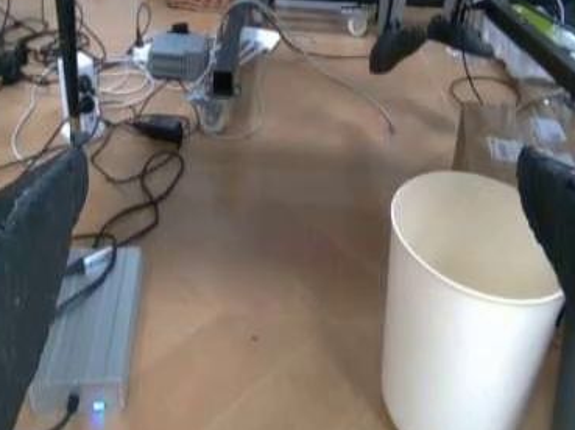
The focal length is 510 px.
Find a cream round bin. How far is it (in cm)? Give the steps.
Position in the image: (469, 312)
Endpoints: (384, 316), (554, 327)
Size in the image = √((554 − 384)² + (327 − 316)²) = 170 px
True size ≈ 19.6 cm
Depth = focal length × true size ÷ size in the image = 510 × 19.6 ÷ 170 = 58.8 cm
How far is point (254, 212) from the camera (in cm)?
109.9
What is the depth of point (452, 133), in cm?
137.5
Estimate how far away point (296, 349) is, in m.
0.825
